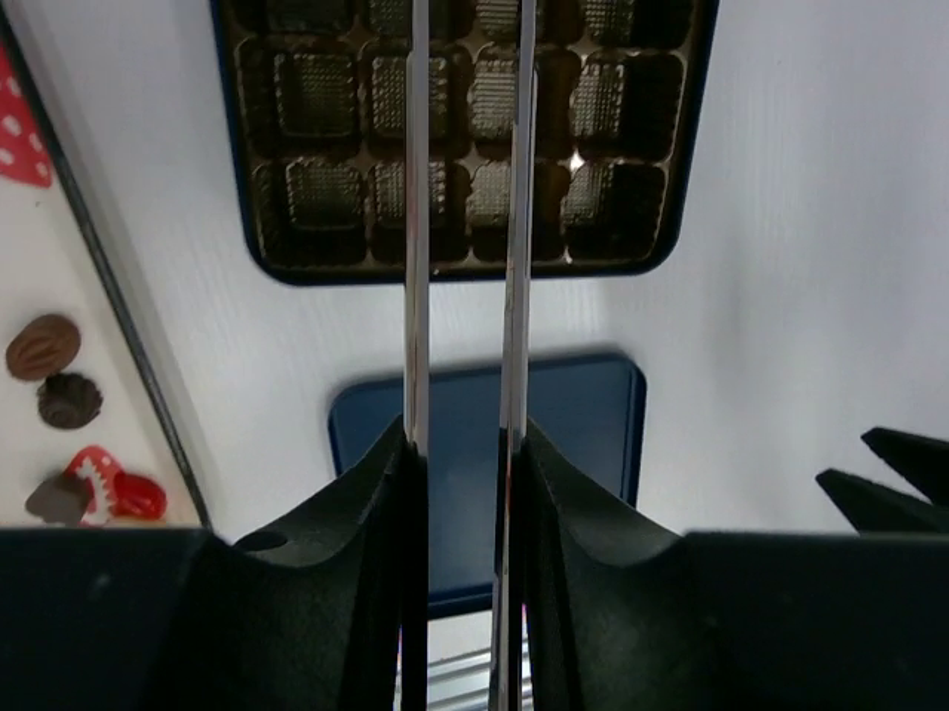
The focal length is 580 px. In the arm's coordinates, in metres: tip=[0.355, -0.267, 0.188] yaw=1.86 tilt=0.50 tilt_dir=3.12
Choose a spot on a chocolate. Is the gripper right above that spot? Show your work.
Chocolate: at (45, 348)
Where the gripper would land: (410, 269)
Offset right in the picture ≈ -0.174 m
Offset up in the picture ≈ -0.028 m
Picture right, in the arm's axes = (cos(yaw), sin(yaw)) = (cos(1.86), sin(1.86)) = (-0.285, 0.958)
Picture up, in the arm's axes = (-sin(yaw), cos(yaw)) = (-0.958, -0.285)
Move = offset right · picture right + offset up · picture up = -0.174 · (-0.285, 0.958) + (-0.028) · (-0.958, -0.285) = (0.076, -0.159) m
Target = tip + move = (0.355, -0.267) + (0.076, -0.159) = (0.431, -0.426) m
Length of the move = √(0.076² + (-0.159)²) = 0.176 m
Lined up (within 0.02 m)? 0.176 ≥ 0.02, so no
